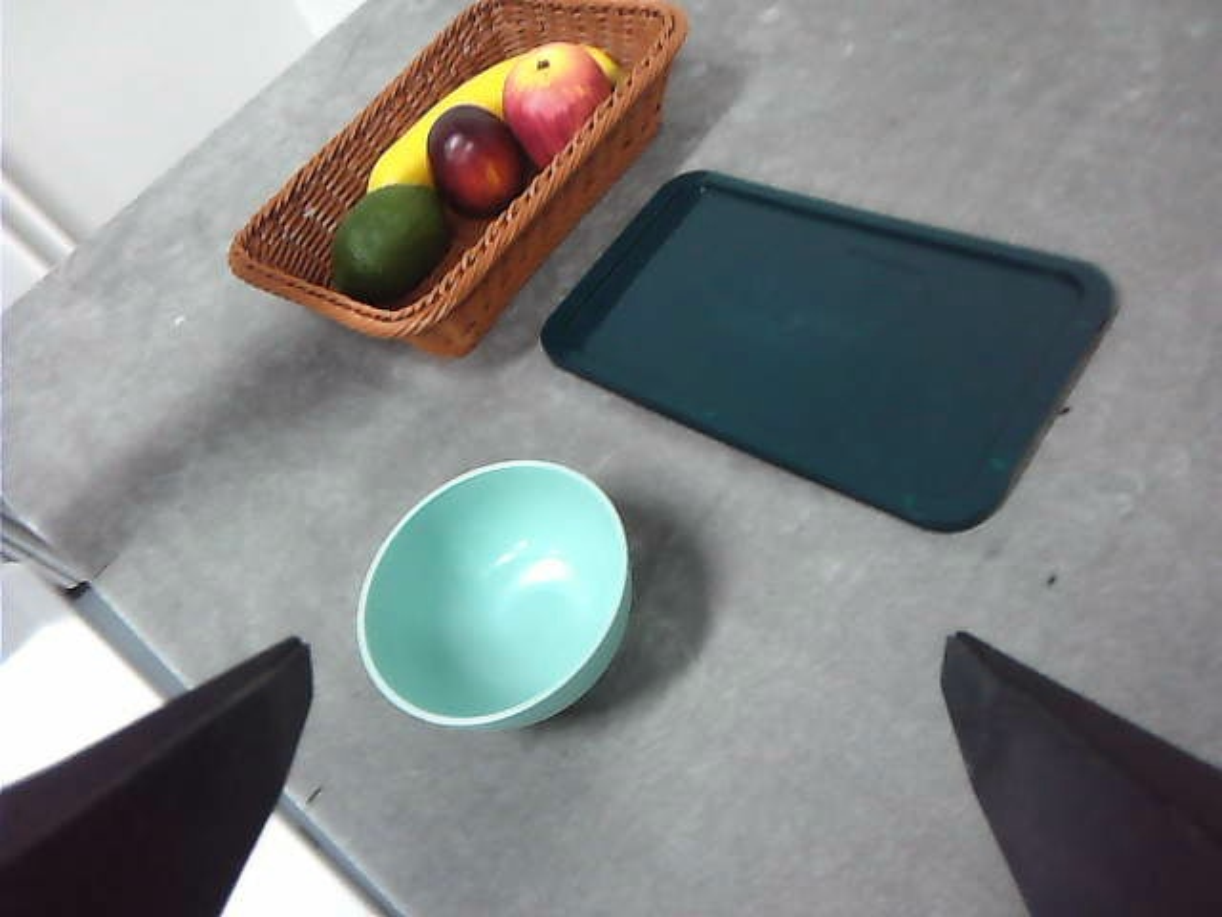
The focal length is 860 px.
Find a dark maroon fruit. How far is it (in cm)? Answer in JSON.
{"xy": [474, 157], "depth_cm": 53.6}
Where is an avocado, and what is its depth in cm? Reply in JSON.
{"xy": [392, 239], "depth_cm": 51.8}
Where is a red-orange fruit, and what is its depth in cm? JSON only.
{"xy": [550, 96], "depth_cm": 52.6}
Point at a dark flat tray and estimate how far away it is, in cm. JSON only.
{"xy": [841, 335], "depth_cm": 44.9}
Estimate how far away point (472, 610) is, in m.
0.41
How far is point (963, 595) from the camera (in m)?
0.36
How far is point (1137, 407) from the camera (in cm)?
38.3
